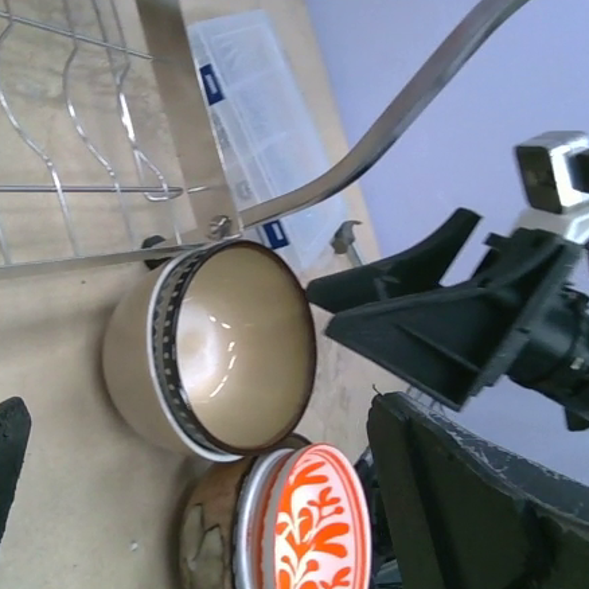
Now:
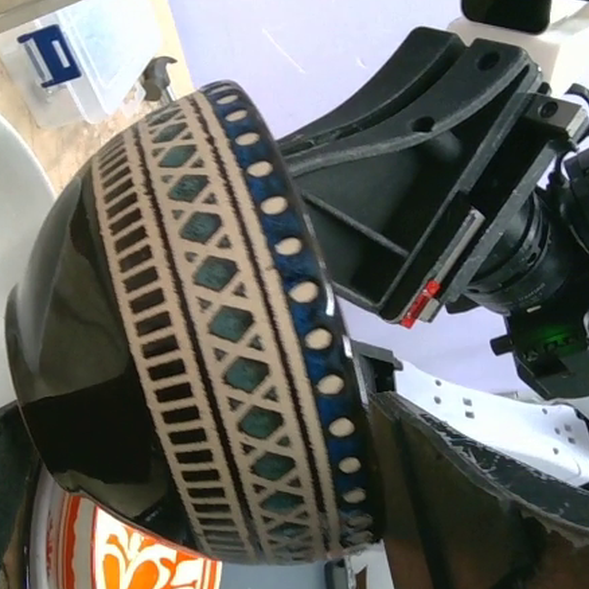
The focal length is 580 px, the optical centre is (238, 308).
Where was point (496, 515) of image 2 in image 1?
on the gripper
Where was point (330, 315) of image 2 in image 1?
moved
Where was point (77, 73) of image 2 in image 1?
[286, 242]
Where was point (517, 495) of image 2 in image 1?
on the gripper
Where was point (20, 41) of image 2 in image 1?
[253, 224]
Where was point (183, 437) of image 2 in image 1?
moved
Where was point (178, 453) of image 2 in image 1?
moved
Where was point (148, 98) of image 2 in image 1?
[337, 252]
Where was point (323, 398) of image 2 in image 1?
moved
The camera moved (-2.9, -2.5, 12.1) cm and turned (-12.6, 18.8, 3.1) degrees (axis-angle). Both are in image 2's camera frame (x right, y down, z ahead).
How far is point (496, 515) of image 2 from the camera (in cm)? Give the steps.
Same point in image 1: it moves with the camera, so can't triangulate
Depth by eye: about 8.6 cm
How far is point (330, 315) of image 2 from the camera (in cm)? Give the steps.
Same point in image 1: it moved, so can't triangulate
Depth by eye: about 9.2 cm
